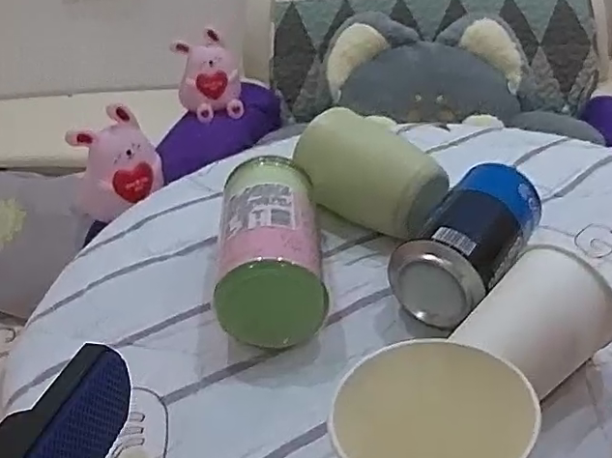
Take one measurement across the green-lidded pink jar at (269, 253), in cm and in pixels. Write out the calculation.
Real span ≈ 5.7 cm
Edges: (218, 253), (319, 253)
Apparent span = 319 - 218 = 101 px
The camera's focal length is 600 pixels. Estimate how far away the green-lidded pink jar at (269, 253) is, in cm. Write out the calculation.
Depth = focal length * real span / apparent span = 600 * 5.7 / 101 = 33.9 cm
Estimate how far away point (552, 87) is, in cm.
113.5
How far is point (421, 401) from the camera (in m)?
0.230
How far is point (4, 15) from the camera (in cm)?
139.4
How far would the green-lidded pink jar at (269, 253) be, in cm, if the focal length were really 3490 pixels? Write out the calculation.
Depth = focal length * real span / apparent span = 3490 * 5.7 / 101 = 197.0 cm
